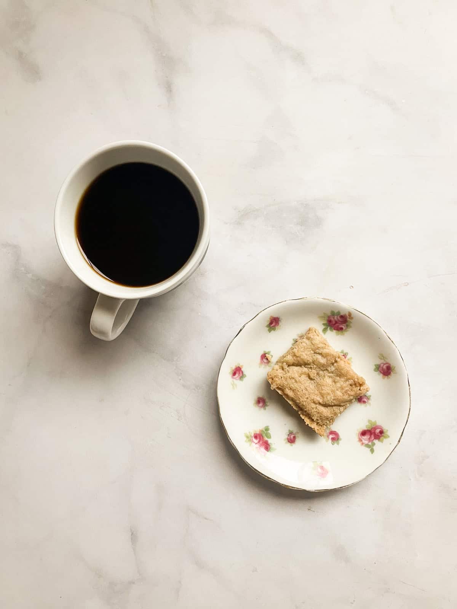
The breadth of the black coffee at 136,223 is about 7.8 centimeters.
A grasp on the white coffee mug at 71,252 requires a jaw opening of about 9.5 centimeters.
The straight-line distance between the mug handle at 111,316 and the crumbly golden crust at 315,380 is 14.7 centimeters.
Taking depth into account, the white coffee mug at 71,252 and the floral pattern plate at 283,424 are 18.9 centimeters apart.
